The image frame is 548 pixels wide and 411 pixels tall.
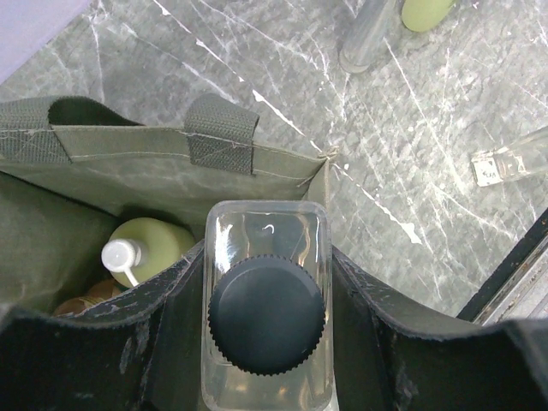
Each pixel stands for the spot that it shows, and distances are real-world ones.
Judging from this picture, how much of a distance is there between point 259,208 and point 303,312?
0.148 feet

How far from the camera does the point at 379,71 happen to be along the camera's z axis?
50.0 centimetres

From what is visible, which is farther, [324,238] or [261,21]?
[261,21]

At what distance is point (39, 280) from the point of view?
276 millimetres

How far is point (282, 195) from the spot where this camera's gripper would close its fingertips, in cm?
8.5

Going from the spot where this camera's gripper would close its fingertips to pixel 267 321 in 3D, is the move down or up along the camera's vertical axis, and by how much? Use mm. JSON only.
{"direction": "down", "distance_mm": 18}

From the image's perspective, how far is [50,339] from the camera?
0.04 meters

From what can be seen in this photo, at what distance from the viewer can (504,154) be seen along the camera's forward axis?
0.46 metres

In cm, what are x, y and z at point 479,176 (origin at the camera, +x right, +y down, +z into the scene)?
(29.8, -4.5, 48.0)

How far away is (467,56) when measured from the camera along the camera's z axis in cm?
50.6

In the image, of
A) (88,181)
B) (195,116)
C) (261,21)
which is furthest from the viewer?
(261,21)

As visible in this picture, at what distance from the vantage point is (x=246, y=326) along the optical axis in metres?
0.11

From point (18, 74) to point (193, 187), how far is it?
440mm

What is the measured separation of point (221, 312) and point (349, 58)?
1.501 feet

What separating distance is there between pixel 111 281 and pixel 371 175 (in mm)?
364

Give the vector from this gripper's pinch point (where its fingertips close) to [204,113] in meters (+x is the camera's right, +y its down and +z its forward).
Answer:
(-0.040, -0.072, 0.038)

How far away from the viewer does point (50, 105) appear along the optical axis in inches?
7.28

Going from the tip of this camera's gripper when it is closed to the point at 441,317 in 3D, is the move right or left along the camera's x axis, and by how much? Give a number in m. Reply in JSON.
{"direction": "right", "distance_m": 0.038}

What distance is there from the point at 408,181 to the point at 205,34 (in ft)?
1.22

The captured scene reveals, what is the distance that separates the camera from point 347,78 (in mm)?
497

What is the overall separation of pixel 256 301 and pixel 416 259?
0.42 metres

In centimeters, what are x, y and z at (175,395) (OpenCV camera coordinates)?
(-2.7, 5.2, 9.2)

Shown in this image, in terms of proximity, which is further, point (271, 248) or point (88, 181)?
point (88, 181)

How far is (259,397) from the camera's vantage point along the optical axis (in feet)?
0.43

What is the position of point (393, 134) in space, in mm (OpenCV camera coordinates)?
(176, -107, 489)

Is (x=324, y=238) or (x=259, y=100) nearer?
(x=324, y=238)

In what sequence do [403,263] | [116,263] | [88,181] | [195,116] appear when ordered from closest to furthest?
[195,116]
[88,181]
[116,263]
[403,263]
